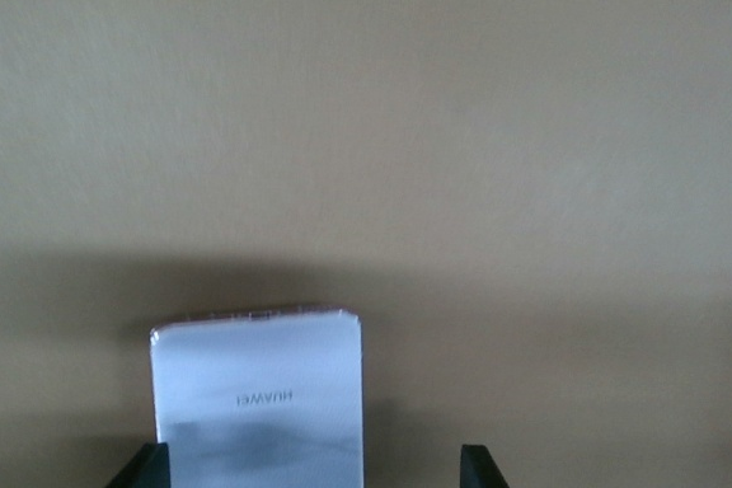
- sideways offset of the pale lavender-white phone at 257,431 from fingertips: 0.8 inches left
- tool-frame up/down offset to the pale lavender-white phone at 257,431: 0.3 inches up
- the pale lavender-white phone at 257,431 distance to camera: 6.5 inches
